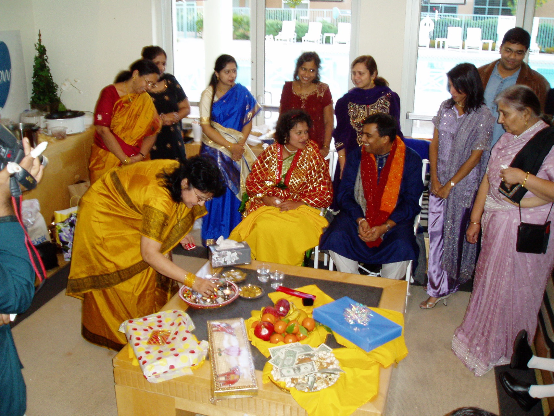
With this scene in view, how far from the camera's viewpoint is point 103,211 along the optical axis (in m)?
2.42

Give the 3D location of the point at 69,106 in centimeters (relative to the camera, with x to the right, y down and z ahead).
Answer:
(-206, -101, 500)

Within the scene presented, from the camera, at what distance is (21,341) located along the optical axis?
9.24 ft

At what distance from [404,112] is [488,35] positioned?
0.93 m

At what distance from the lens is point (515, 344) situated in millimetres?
2354

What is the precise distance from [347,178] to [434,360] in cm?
123

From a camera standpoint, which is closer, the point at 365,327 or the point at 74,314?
the point at 365,327

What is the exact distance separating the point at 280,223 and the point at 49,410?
158 cm

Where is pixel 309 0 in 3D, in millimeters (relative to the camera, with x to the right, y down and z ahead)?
(291, -1870, 4520)

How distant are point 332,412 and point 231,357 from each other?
413mm

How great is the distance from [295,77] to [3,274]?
112 inches

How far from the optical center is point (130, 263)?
247 cm

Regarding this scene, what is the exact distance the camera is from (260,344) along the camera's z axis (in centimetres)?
192

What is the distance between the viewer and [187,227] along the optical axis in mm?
2459

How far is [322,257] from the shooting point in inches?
154

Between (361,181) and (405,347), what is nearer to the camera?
(405,347)

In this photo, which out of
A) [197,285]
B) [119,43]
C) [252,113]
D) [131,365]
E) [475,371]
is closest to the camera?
[131,365]

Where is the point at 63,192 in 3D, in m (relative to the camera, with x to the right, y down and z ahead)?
(-1.74, -0.12, 4.10)

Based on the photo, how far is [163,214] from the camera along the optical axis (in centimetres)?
220

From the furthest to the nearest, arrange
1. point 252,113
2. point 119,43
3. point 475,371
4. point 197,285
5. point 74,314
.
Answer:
1. point 119,43
2. point 252,113
3. point 74,314
4. point 475,371
5. point 197,285

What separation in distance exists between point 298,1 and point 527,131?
9.10ft

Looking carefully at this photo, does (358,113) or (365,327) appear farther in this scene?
(358,113)

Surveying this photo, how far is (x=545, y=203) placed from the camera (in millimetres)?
2379
